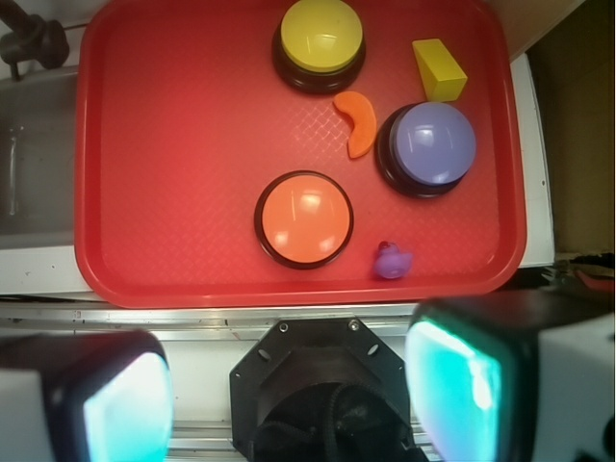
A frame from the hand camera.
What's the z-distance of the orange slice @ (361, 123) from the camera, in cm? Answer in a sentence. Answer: The z-distance from the camera to the orange slice @ (361, 123) is 28.5 cm.
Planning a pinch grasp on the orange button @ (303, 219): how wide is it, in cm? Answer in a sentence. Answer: From the image, the width of the orange button @ (303, 219) is estimated at 8.0 cm.
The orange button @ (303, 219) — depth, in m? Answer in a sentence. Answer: The camera is separated from the orange button @ (303, 219) by 0.257 m.
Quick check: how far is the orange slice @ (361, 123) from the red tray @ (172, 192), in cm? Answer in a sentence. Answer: The orange slice @ (361, 123) and the red tray @ (172, 192) are 18.2 cm apart.
